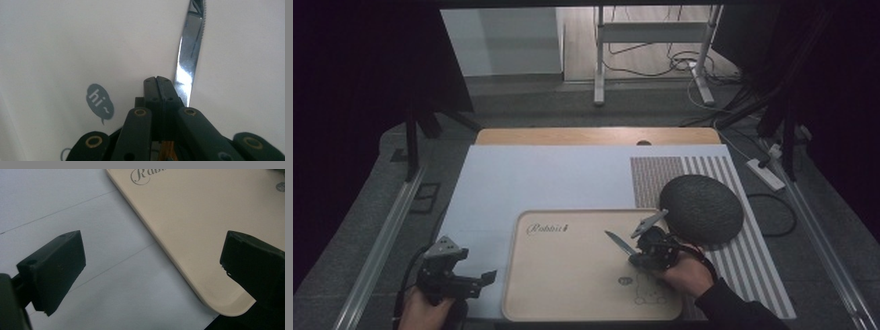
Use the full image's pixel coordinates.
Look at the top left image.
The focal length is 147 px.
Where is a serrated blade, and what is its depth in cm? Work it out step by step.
Location: (189, 50)
Edges: (178, 50), (198, 53)
Span in pixels = √((198 − 178)² + (53 − 50)²) = 20 px
Real span ≈ 1.6 cm
Depth = focal length × real span / span in pixels = 147 × 1.6 / 20 = 11.8 cm
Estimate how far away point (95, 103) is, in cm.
11.9
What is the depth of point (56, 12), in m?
0.141
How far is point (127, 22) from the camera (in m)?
0.128
